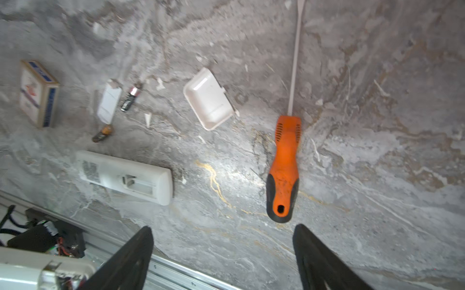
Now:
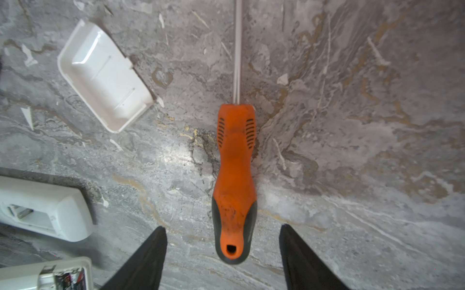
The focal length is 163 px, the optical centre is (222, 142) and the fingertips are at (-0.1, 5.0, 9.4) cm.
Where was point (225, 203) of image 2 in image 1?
[279, 176]
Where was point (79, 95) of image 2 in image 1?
[191, 106]
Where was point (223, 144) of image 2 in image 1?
[281, 138]
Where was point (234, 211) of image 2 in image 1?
[285, 181]
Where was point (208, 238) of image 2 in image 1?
[257, 213]
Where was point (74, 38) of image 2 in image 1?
[198, 76]
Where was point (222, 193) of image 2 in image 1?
[277, 169]
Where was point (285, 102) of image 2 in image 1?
[321, 116]
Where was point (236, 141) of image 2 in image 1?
[289, 137]
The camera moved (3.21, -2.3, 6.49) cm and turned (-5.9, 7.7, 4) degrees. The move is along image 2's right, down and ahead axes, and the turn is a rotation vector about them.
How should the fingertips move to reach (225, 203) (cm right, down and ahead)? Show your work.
Same point in image 1: (279, 176)
Lens distortion: small
With the camera's turn undone = (279, 176) rotated by (5.9, -7.7, -4) degrees = (256, 155)
Parallax in y = 155 - 203 = -48 px
Pixels from centre = 155 - 142 = 13 px
Depth = (focal length · move down - pixels from centre · move ahead) / parallax = (163 · (-2.3) - 13 · 6.49) / (-48) = (-374.9 - 84.37) / (-48) = -459.27 / (-48) = 9.6 cm
Right of the camera ≈ 0.2 cm
Down from the camera ≈ 3.4 cm
From the fingertips = (right, down, depth) - fingertips = (0.2, 3.4, 9.6) - (-0.1, 5.0, 9.4) = (0.3, -1.6, 0.2) cm
Between the fingers? maybe
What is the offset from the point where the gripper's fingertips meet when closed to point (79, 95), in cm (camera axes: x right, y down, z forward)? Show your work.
Same point in image 1: (191, 106)
Lens distortion: small
With the camera's turn undone = (191, 106) rotated by (5.9, -7.7, -4) degrees = (163, 89)
Parallax in x = 163 - 79 = 84 px
Pixels from centre = 163 - 222 = -59 px
Depth = (focal length · move right - pixels from centre · move ahead) / parallax = (163 · 3.21 - (-59) · 6.49) / 84 = (523.23 - (-382.91)) / 84 = 906.14 / 84 = 10.8 cm
Right of the camera = (x - centre x) · depth / focal length = (79 - 222) · 10.8 / 163 = -9.5 cm
Down from the camera = (y - centre y) · depth / focal length = (95 - 142) · 10.8 / 163 = -3.1 cm
From the fingertips = (right, down, depth) - fingertips = (-9.5, -3.1, 10.8) - (-0.1, 5.0, 9.4) = (-9.4, -8.1, 1.4) cm
Between the fingers? no
